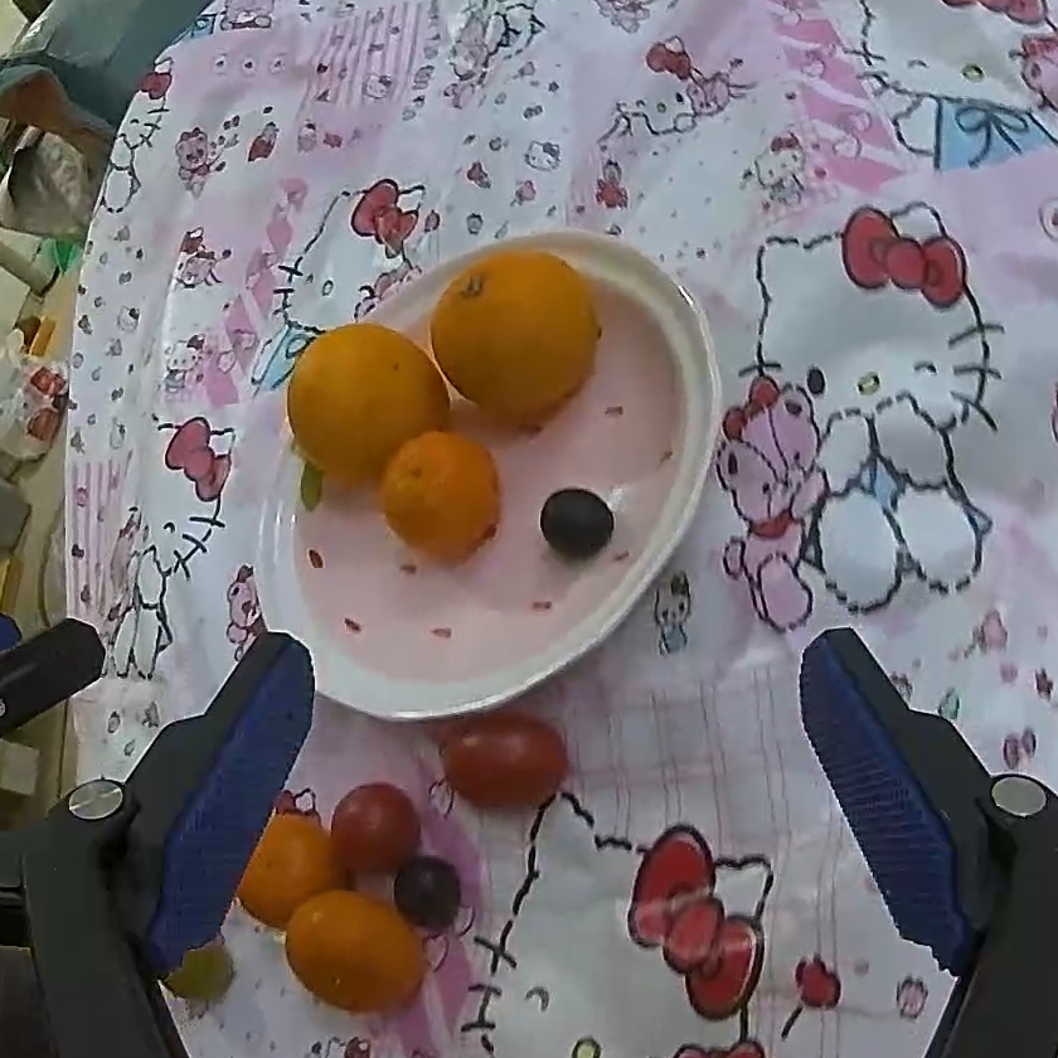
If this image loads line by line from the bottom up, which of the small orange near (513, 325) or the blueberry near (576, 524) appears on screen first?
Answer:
The blueberry.
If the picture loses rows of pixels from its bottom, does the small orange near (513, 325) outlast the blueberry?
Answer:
Yes.
